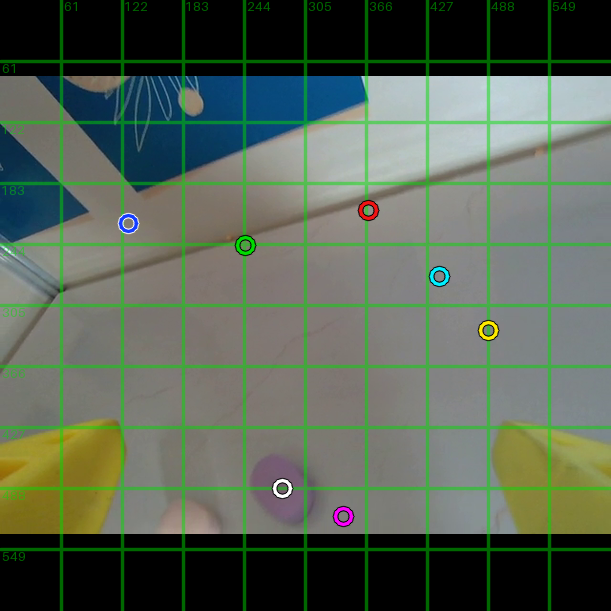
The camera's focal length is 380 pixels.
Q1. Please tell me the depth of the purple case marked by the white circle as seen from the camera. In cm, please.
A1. 31.3 centimeters

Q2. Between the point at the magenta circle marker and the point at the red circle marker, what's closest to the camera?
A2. the point at the magenta circle marker

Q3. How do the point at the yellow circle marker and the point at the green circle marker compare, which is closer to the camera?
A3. the point at the yellow circle marker

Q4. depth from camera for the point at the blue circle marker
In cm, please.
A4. 69.4 centimeters

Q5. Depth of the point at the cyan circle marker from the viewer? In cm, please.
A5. 41.7 centimeters

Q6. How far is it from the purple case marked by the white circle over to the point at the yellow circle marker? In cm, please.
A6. 23.5 centimeters

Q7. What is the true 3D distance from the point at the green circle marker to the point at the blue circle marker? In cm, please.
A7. 24.2 centimeters

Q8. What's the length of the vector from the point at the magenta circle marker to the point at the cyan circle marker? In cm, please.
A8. 26.2 centimeters

